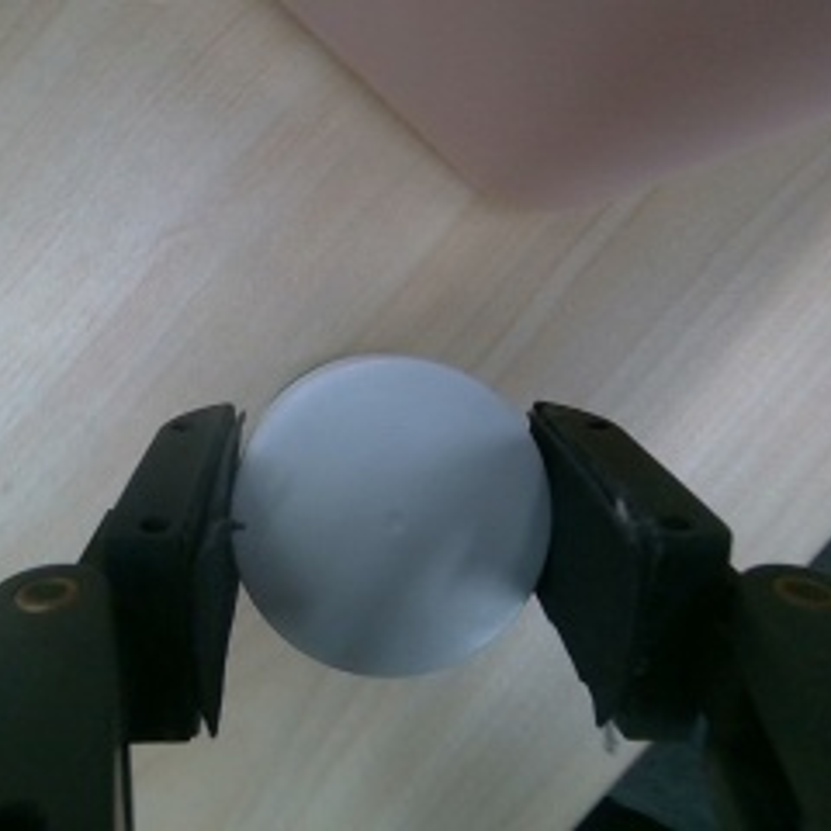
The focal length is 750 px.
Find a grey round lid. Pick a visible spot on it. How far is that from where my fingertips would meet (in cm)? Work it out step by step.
Where the fingertips would meet: pixel (376, 465), depth ≈ 11.4 cm
Grey round lid: pixel (392, 514), depth ≈ 9.3 cm
Ahead = object depth - fingertip depth = 9.3 - 11.4 = -2.1 cm
Right of the fingertips ≈ 0.0 cm
Down from the fingertips ≈ 0.5 cm
Total distance = √(ahead² + right² + down²) = √((-2.1)² + 0.0² + 0.5²) = 2.2 cm
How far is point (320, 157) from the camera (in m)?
0.15
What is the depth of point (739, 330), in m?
0.16
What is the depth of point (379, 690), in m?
0.16
